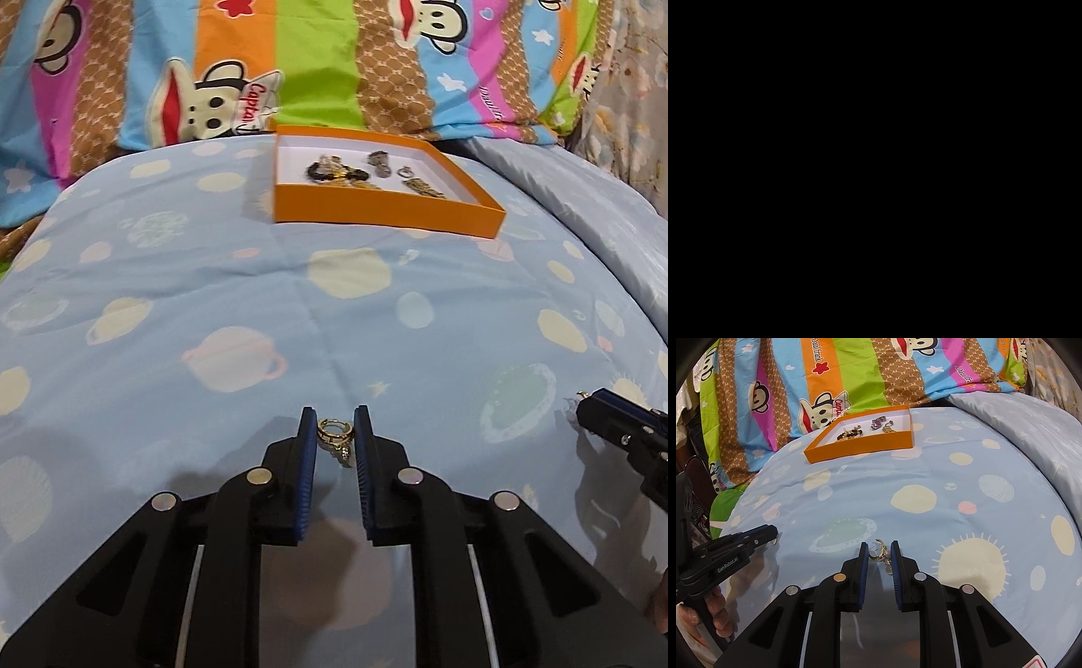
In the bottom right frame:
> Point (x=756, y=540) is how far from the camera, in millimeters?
136 mm
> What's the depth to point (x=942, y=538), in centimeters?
13.0 cm
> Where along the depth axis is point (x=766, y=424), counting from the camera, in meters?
0.509 m
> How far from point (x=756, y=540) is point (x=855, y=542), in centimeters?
11.8 cm
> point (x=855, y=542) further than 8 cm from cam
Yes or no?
yes
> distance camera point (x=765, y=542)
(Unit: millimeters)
152 mm
